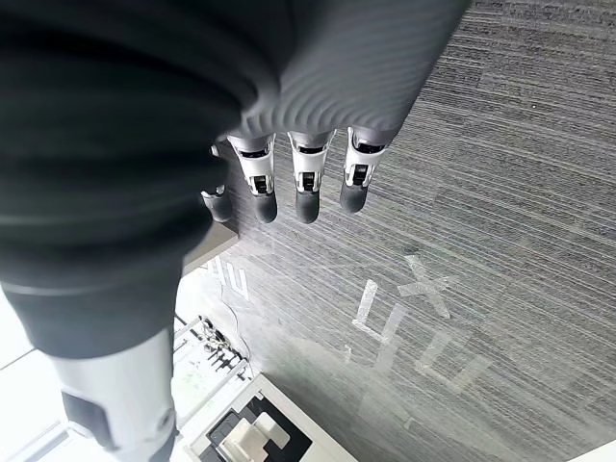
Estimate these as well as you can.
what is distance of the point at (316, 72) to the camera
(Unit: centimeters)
7.4
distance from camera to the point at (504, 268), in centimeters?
75.0
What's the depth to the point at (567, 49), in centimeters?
48.6
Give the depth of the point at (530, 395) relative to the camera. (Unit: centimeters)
88.8
